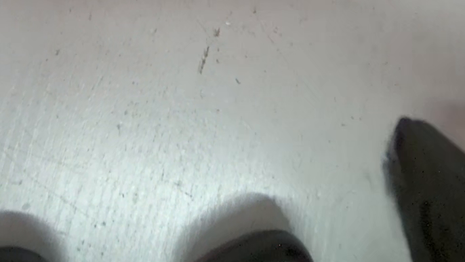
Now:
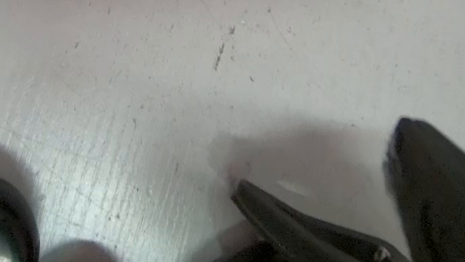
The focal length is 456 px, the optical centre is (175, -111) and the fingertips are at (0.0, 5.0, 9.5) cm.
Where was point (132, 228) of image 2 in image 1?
[118, 234]
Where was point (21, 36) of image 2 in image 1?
[1, 45]
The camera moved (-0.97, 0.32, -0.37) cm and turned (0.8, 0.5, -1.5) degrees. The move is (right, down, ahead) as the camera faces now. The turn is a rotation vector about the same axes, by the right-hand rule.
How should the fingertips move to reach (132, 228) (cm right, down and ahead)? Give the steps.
Same point in image 1: (118, 234)
Lens distortion: small
With the camera's turn undone = (118, 234) rotated by (-0.8, -0.5, 1.5) degrees = (104, 243)
Disparity in x = 104 − 132 = -28 px
Pixels from centre = 104 − 175 = -71 px
Depth = (focal length × move right − pixels from centre × move ahead) / disparity = (456 × (-0.97) − (-71) × (-0.37)) / (-28) = (-442.32 − 26.27) / (-28) = -468.59 / (-28) = 16.7 cm
Right of the camera ≈ -1.6 cm
Down from the camera ≈ 11.6 cm
From the fingertips = (right, down, depth) − fingertips = (-1.6, 11.6, 16.7) − (0.0, 5.0, 9.5) = (-1.6, 6.6, 7.2) cm
Between the fingers? no
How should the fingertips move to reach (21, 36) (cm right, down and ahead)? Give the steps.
Same point in image 1: (1, 45)
Lens distortion: small
With the camera's turn undone = (1, 45) rotated by (-0.8, -0.5, 1.5) degrees = (-9, 48)
Disparity in x = -9 − 21 = -30 px
Pixels from centre = -9 − 175 = -184 px
Depth = (focal length × move right − pixels from centre × move ahead) / disparity = (456 × (-0.97) − (-184) × (-0.37)) / (-30) = (-442.32 − 68.08) / (-30) = -510.4 / (-30) = 17.0 cm
Right of the camera ≈ -5.8 cm
Down from the camera ≈ 5.1 cm
From the fingertips = (right, down, depth) − fingertips = (-5.8, 5.1, 17.0) − (0.0, 5.0, 9.5) = (-5.8, 0.1, 7.5) cm
Between the fingers? no
